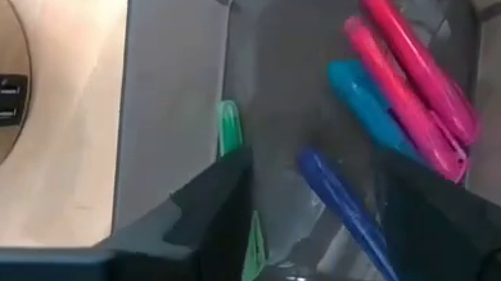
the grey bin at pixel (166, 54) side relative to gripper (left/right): Left
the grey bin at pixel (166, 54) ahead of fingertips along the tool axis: 2.3 inches
